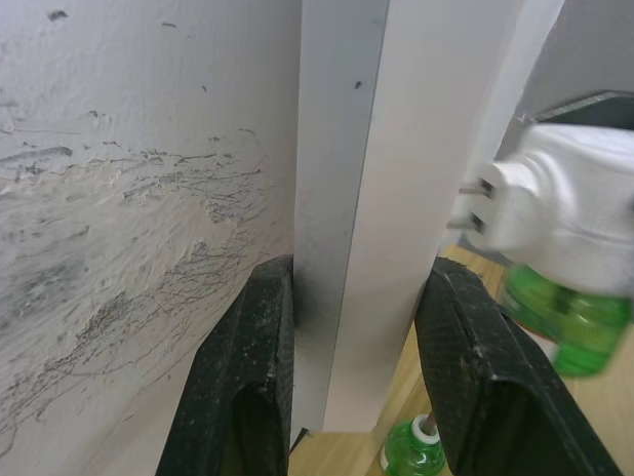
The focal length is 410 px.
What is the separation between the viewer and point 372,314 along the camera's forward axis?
0.09 metres

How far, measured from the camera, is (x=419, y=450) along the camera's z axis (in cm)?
28.7

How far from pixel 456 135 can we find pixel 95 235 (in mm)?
84

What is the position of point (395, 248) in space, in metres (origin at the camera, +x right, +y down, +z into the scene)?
(0.014, 0.002, 0.076)

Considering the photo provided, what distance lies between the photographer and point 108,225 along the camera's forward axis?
9.9 centimetres

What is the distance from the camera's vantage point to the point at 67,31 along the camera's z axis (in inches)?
2.84

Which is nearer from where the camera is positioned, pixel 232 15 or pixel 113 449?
pixel 232 15

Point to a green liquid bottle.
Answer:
(560,314)

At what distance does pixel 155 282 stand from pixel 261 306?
6.4cm

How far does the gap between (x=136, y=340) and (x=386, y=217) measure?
0.311 feet

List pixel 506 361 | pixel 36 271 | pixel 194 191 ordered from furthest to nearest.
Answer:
pixel 194 191 → pixel 36 271 → pixel 506 361

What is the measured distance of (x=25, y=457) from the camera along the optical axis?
0.11m

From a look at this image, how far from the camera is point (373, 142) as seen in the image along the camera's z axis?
0.07 metres

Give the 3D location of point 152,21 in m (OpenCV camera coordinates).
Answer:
(-0.035, -0.047, 0.086)

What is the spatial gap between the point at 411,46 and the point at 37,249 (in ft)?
0.28

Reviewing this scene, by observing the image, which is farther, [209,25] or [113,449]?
[113,449]

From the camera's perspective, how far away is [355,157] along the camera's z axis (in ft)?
0.22

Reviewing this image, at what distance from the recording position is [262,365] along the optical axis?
6.3cm
